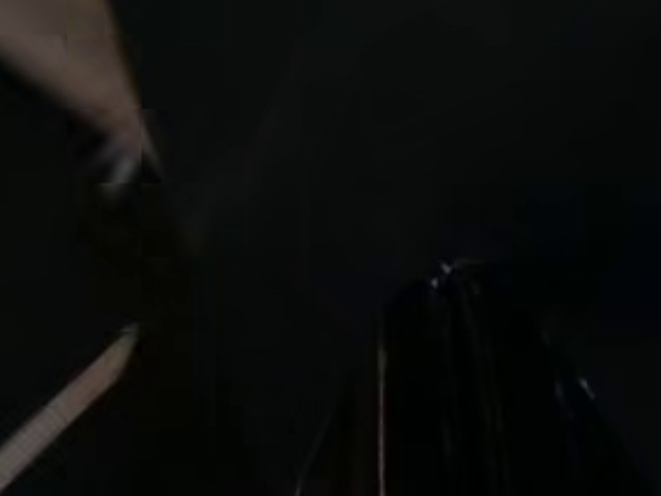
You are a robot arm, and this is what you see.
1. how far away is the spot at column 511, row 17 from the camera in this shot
The spot at column 511, row 17 appears at a camera distance of 0.086 metres.
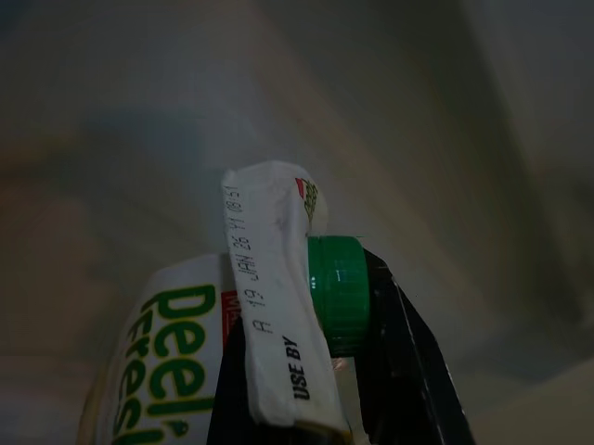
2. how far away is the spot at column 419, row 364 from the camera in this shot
The spot at column 419, row 364 appears at a camera distance of 0.068 metres.
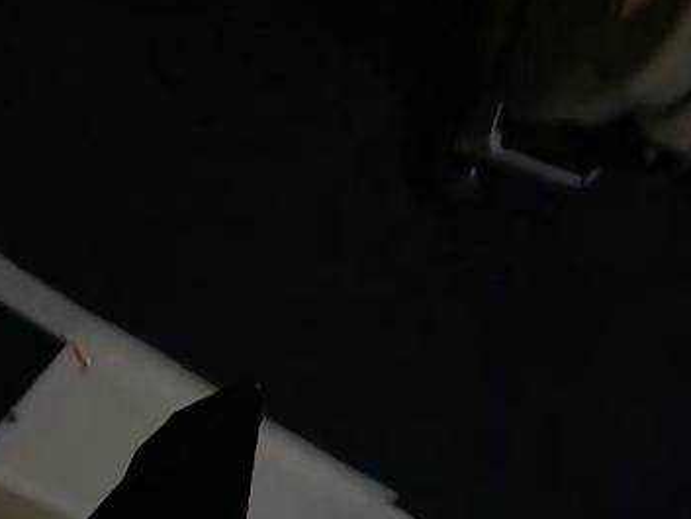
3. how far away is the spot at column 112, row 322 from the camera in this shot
The spot at column 112, row 322 appears at a camera distance of 0.568 metres.
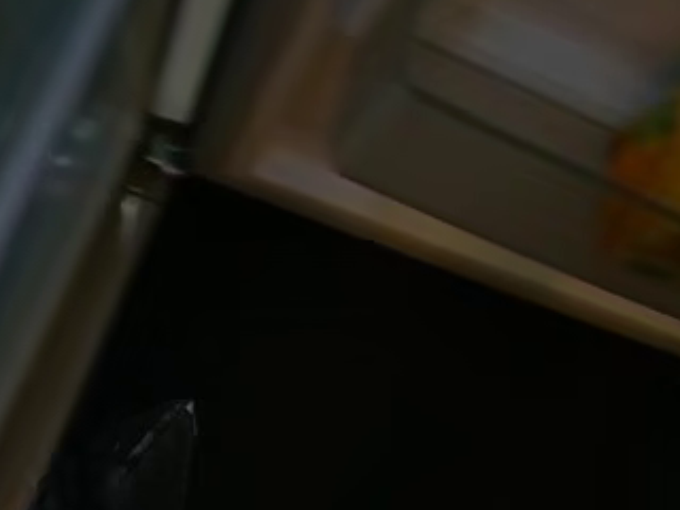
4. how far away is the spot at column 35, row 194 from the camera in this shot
The spot at column 35, row 194 appears at a camera distance of 0.282 metres.
